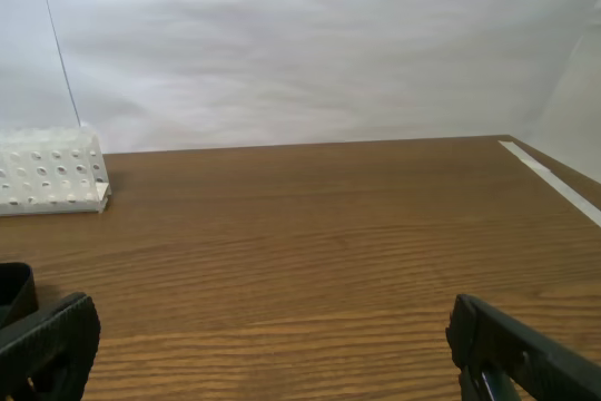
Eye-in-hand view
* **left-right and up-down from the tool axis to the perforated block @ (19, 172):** left: 29.5 centimetres / down: 9.1 centimetres
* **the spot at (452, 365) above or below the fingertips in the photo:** below
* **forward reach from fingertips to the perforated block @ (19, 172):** 30.3 centimetres
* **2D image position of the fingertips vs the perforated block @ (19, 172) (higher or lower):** lower
